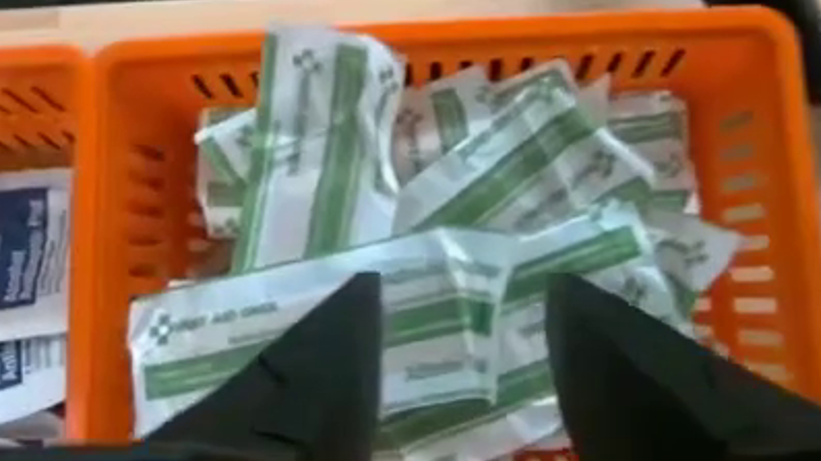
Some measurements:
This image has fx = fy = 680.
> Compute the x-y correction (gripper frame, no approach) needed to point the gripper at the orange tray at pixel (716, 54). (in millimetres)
right by 57 mm; up by 31 mm
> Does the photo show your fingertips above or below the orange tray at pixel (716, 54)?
below
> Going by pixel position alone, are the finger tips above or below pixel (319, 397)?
above
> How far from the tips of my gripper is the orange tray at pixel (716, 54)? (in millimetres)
81 mm
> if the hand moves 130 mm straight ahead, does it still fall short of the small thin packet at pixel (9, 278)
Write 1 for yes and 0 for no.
0
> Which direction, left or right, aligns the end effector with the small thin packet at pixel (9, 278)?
left
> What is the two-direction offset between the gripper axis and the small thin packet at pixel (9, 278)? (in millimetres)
left by 120 mm; down by 34 mm
